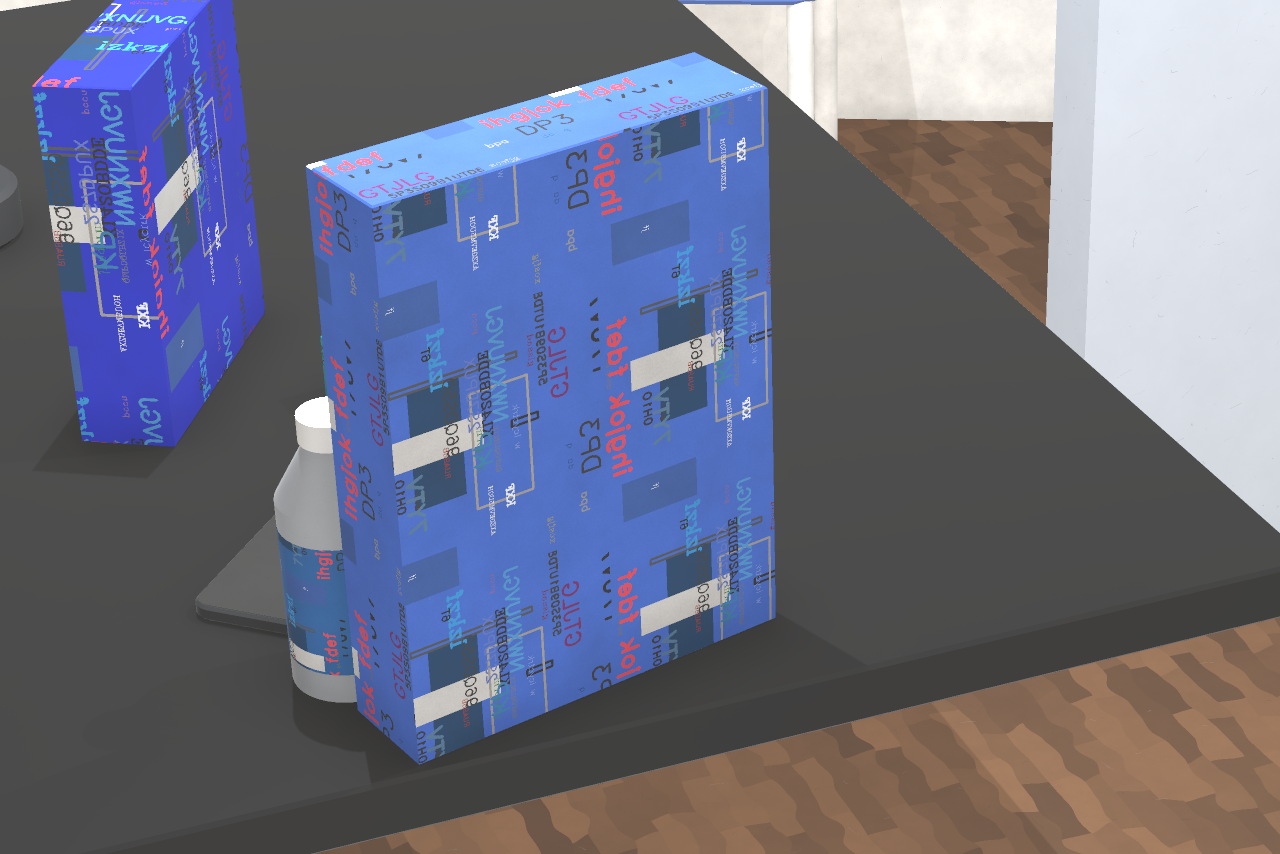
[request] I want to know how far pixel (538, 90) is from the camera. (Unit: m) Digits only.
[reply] 2.02
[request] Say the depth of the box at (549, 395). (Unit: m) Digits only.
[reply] 1.29
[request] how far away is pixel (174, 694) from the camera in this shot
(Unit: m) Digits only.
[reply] 1.39
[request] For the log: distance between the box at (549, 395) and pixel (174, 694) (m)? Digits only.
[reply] 0.24
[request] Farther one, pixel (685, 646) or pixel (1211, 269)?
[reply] pixel (1211, 269)
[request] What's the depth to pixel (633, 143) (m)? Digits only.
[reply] 1.26
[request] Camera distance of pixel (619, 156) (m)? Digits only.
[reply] 1.26
